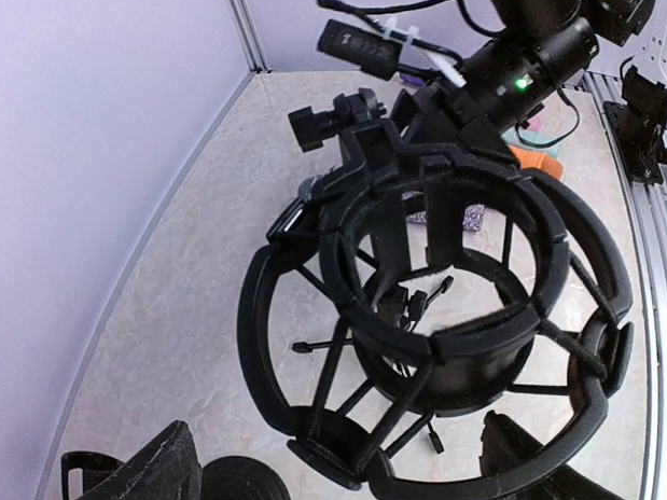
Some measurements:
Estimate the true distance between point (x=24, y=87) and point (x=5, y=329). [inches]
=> 11.8 in
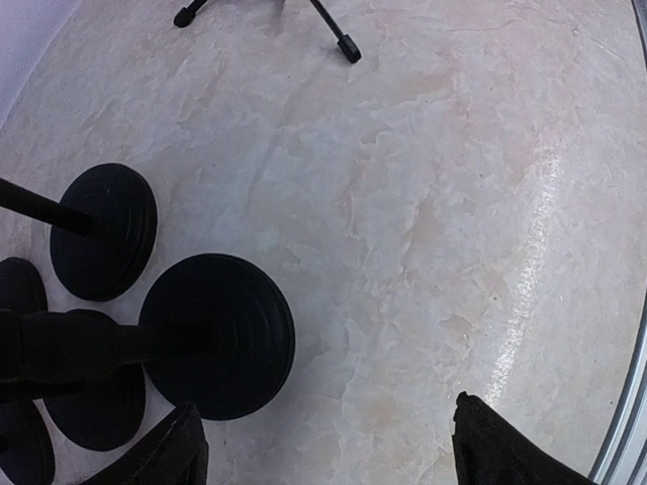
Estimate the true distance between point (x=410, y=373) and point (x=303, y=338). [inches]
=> 2.7 in
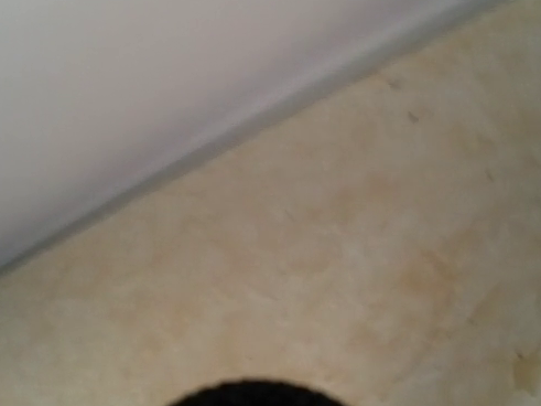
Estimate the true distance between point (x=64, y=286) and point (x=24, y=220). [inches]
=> 4.3 in
